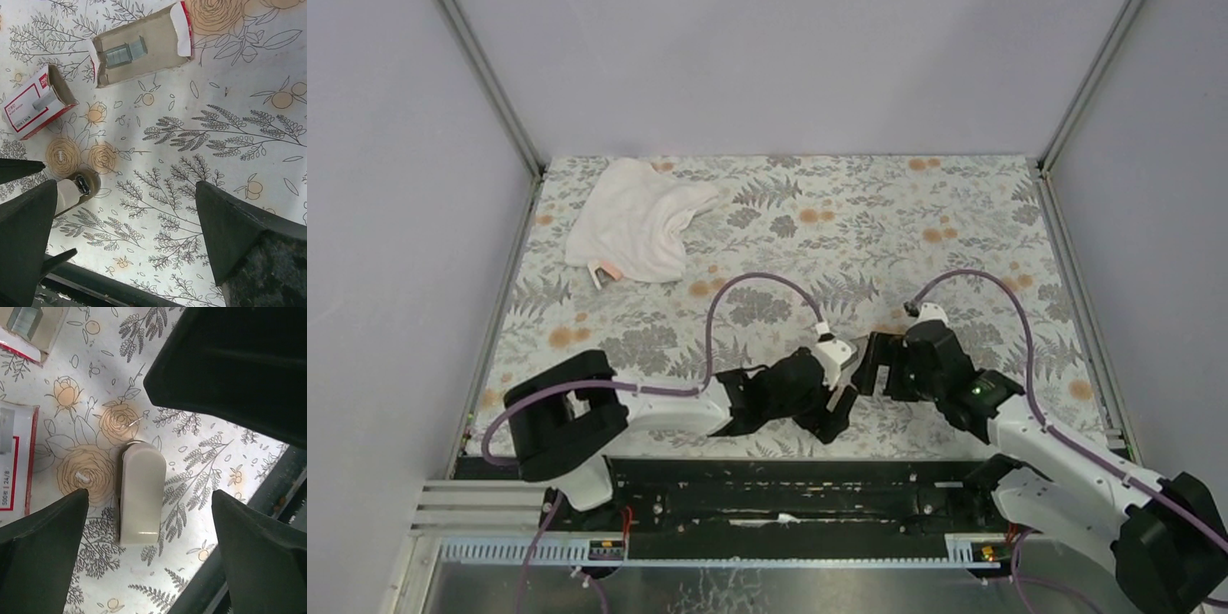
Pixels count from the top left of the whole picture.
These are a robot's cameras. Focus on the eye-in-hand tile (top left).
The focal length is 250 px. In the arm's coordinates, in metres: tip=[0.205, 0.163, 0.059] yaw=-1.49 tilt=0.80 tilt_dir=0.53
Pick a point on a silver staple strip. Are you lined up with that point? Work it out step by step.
Silver staple strip: pixel (124, 52)
Where the gripper would land if lowered vertically: (154, 169)
Offset right in the image ≈ -0.025 m
Offset up in the image ≈ 0.090 m
Image right, in the arm's axes = (cos(yaw), sin(yaw)) = (cos(-1.49), sin(-1.49)) = (0.081, -0.997)
Image up, in the arm's axes = (-sin(yaw), cos(yaw)) = (0.997, 0.081)
Move = offset right × image right + offset up × image up = -0.025 × (0.081, -0.997) + 0.090 × (0.997, 0.081) = (0.088, 0.032) m
Target = tip + move = (0.205, 0.163) + (0.088, 0.032) = (0.293, 0.195) m
Distance to move = √(0.088² + 0.032²) = 0.094 m
Lined up (within 0.02 m)? 0.094 ≥ 0.02, so no
